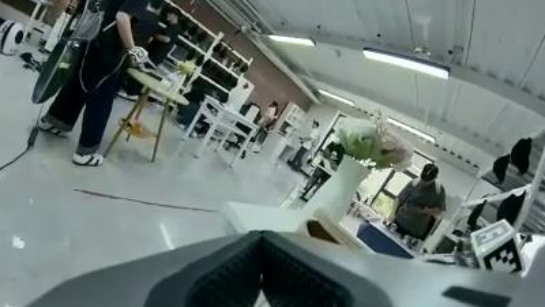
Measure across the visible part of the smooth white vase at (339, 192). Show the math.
Actual span ≈ 7.8 cm
Edges: (325, 181), (351, 202)
Span in pixels = sqrt((351 - 325)^2 + (202 - 181)^2) = 33 px
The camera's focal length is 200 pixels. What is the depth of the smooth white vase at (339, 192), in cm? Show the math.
Distance from the camera = focal length * actual span / span in pixels = 200 * 7.8 / 33 = 47.3 cm
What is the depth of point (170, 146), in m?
2.549
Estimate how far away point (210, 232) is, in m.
1.485
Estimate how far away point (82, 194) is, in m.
1.009
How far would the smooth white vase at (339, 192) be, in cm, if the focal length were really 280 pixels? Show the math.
Distance from the camera = focal length * actual span / span in pixels = 280 * 7.8 / 33 = 66.2 cm
